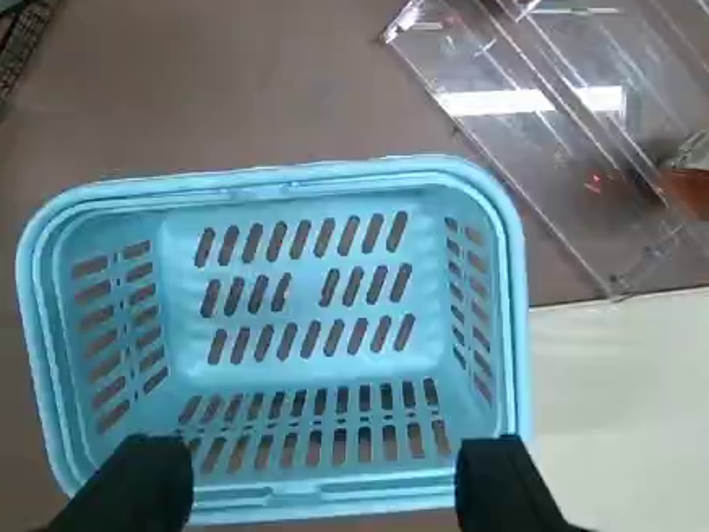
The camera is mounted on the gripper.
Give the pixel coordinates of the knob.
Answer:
I can't answer that: there isn't a knob in the photo.
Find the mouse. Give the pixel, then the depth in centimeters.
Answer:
I'd need a view that shows the mouse, and this one doesn't.
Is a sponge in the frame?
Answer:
nope
